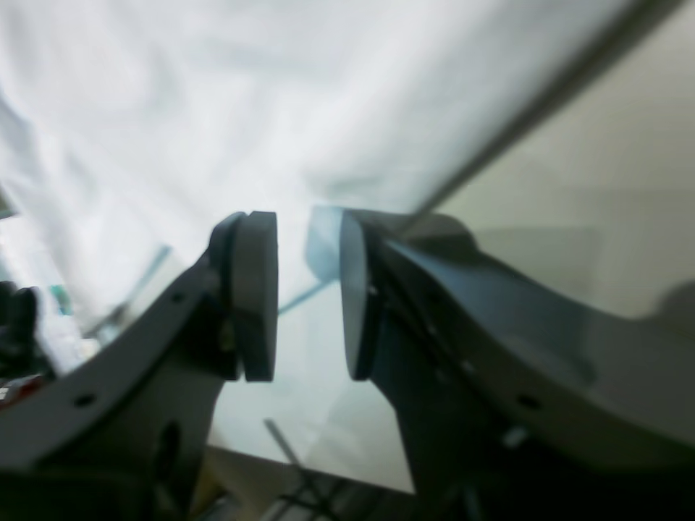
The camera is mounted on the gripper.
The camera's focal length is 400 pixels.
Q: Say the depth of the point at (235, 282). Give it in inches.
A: 3.3 in
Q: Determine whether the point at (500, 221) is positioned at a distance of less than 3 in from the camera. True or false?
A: false
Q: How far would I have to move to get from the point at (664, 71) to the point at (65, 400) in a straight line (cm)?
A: 11.0 cm
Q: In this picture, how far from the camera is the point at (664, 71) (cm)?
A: 7.1 cm
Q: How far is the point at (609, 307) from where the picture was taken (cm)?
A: 9.2 cm
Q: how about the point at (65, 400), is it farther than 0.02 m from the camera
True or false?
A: true
